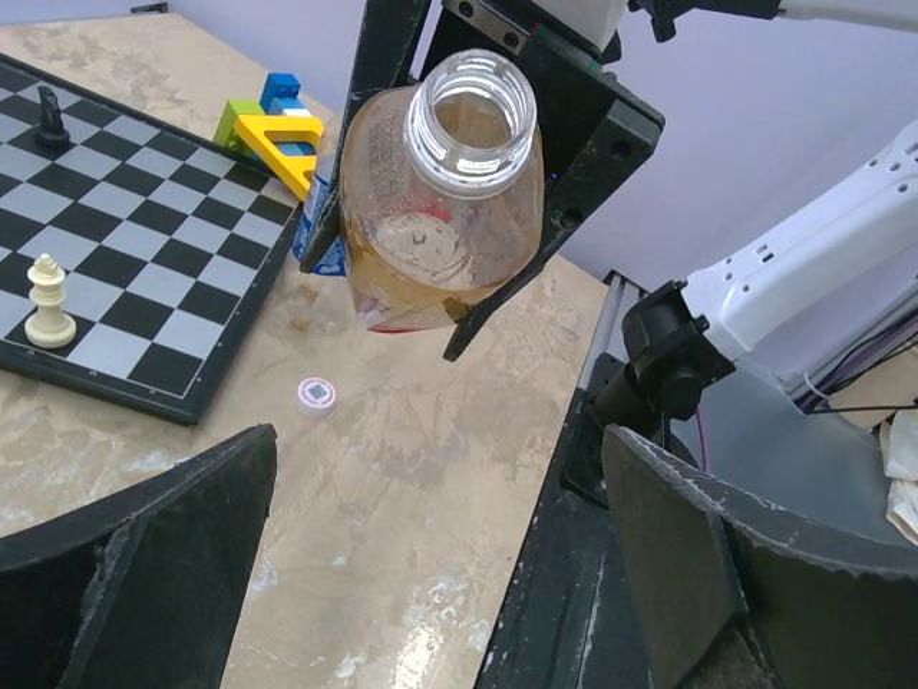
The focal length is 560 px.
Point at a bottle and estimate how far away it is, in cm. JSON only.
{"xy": [441, 157], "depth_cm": 13.4}
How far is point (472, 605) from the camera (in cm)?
36.8
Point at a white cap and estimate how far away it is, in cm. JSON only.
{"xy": [317, 395], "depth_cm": 41.4}
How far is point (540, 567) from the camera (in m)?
0.406
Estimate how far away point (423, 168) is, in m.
0.136
